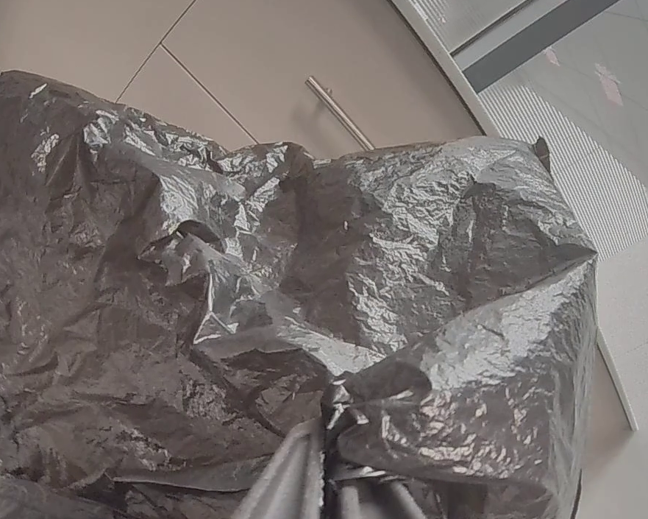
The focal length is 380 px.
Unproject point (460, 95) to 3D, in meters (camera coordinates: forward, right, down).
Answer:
(0.380, 0.151, -0.179)

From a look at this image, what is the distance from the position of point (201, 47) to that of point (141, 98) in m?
0.112

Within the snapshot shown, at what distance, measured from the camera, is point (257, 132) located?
0.442m

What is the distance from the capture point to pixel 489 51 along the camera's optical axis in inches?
26.97

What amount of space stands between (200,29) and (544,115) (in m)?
0.794

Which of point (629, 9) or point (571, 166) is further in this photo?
point (571, 166)

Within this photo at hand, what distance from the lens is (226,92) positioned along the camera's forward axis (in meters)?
0.412

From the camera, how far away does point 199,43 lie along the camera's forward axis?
37.6 cm

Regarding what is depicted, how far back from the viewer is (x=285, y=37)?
36.4cm

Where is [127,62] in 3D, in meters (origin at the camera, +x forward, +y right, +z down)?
(0.398, -0.243, -0.239)

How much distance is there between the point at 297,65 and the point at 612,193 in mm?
1005

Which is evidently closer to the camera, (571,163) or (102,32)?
(102,32)

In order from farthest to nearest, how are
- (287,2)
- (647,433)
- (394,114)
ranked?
(647,433) → (394,114) → (287,2)

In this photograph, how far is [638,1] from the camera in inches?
22.43

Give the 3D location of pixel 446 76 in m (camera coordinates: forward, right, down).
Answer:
(0.370, 0.133, -0.196)

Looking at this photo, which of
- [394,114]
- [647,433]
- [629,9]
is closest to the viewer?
[394,114]

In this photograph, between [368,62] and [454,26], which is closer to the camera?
[368,62]

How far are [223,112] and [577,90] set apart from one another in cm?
80.6

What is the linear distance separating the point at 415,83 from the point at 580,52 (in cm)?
62.4

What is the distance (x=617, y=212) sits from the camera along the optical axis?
0.946 m

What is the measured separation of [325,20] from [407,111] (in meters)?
0.134

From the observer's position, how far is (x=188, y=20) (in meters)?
0.360

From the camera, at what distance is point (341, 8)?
0.338 meters
